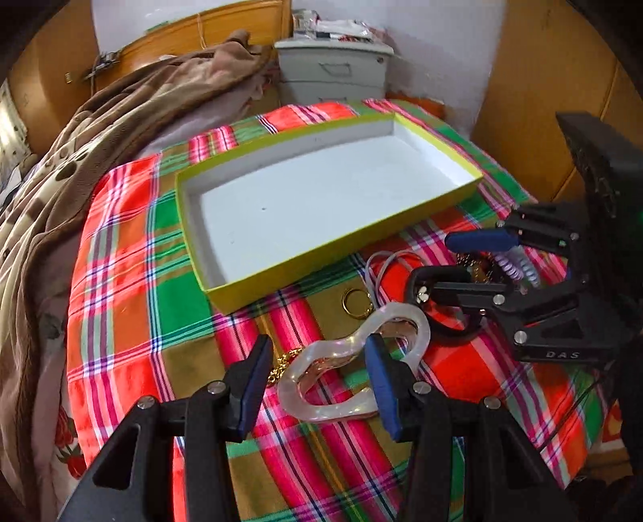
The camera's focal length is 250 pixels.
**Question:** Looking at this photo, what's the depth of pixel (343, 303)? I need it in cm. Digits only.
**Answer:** 16.5

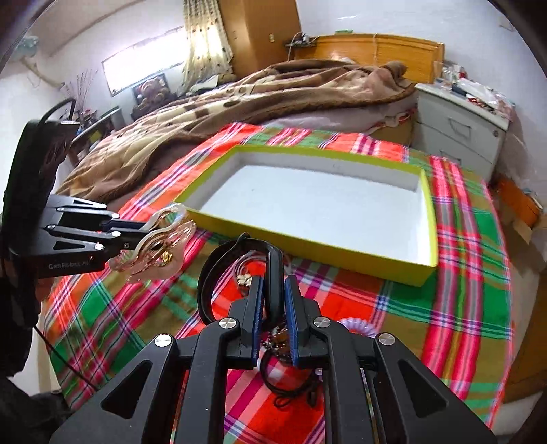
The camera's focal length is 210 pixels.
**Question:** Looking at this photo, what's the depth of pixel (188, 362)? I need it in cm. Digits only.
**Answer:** 6.3

